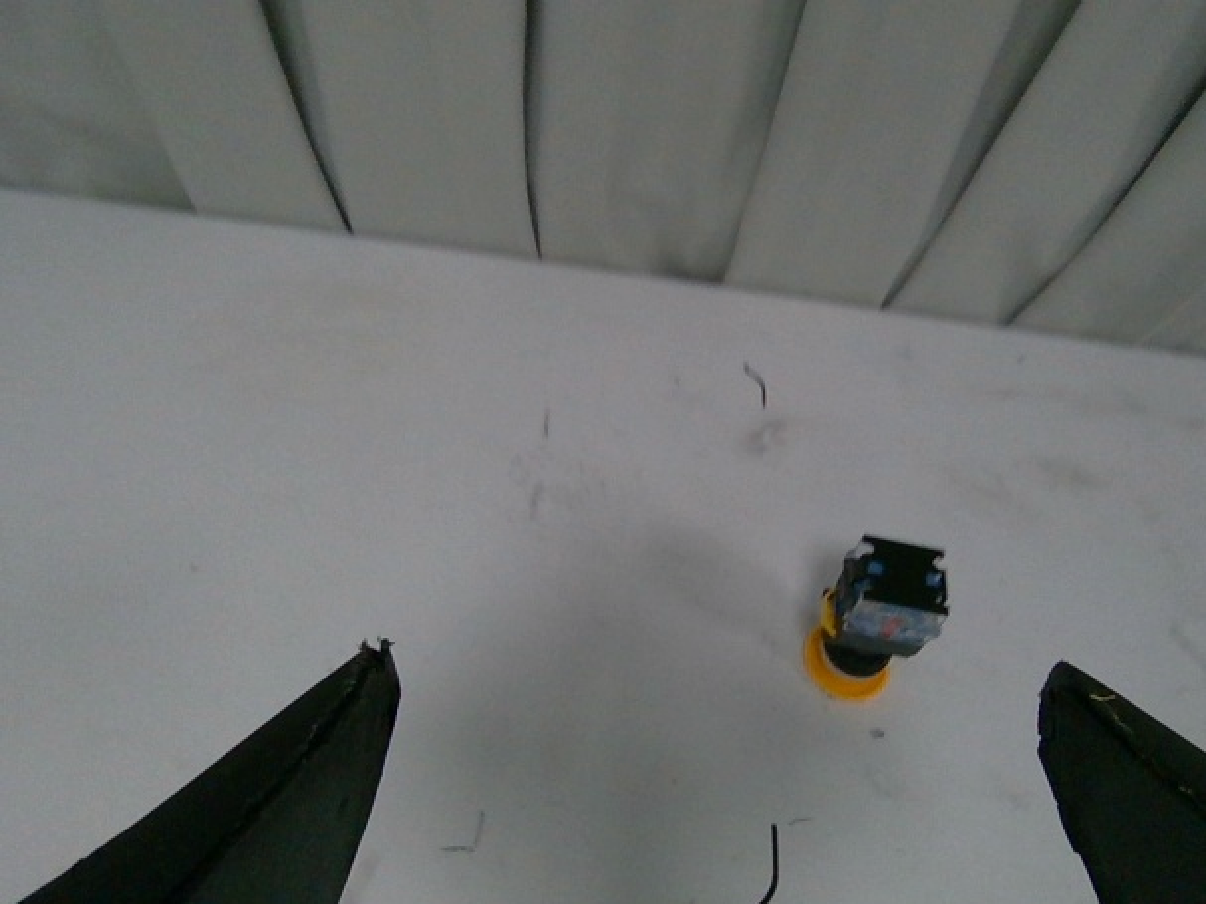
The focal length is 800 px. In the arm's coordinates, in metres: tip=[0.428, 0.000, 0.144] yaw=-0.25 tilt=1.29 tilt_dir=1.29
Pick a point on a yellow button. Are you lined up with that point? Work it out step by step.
Yellow button: at (879, 626)
Where the gripper would land if it went straight down: below the picture
Error right in the picture ≈ 0.100 m
Error up in the picture ≈ 0.113 m
Picture right, in the arm's axes = (cos(yaw), sin(yaw)) = (cos(-0.25), sin(-0.25)) = (0.969, -0.247)
Picture up, in the arm's axes = (-sin(yaw), cos(yaw)) = (0.247, 0.969)
Move = error right × picture right + error up × picture up = 0.100 × (0.969, -0.247) + 0.113 × (0.247, 0.969) = (0.125, 0.085) m
Target = tip + move = (0.428, 0.000) + (0.125, 0.085) = (0.553, 0.085) m
Length of the move = √(0.125² + 0.085²) = 0.151 m
Lined up (within 0.02 m)? 0.151 ≥ 0.02, so no
